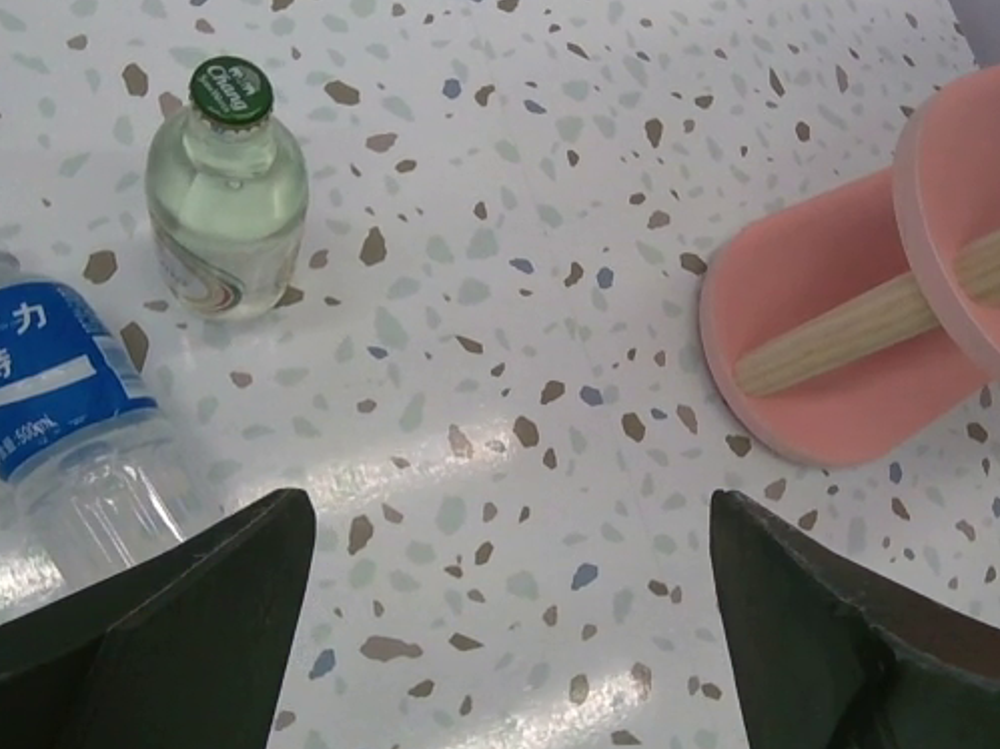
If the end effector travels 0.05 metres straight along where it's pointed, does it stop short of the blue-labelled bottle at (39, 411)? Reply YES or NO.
YES

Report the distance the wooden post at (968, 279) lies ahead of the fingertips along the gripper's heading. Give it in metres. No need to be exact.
0.18

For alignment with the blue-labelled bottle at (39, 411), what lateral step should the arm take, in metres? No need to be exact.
left by 0.20

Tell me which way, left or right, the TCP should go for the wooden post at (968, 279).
right

